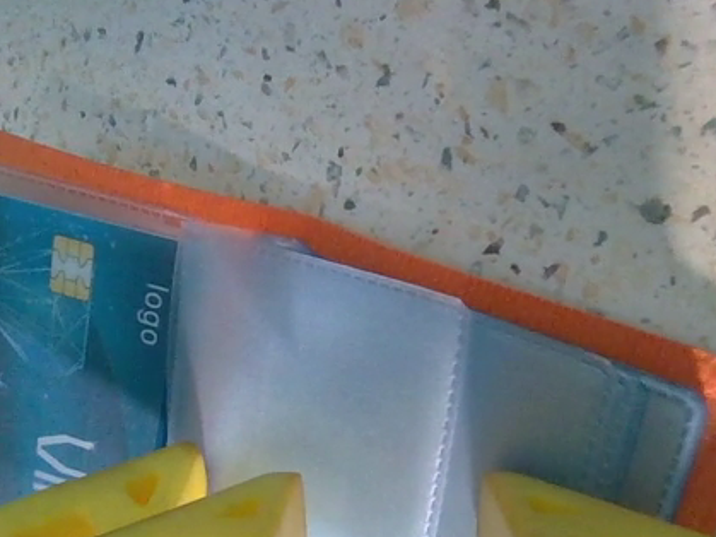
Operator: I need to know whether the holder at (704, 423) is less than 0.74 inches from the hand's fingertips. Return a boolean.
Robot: false
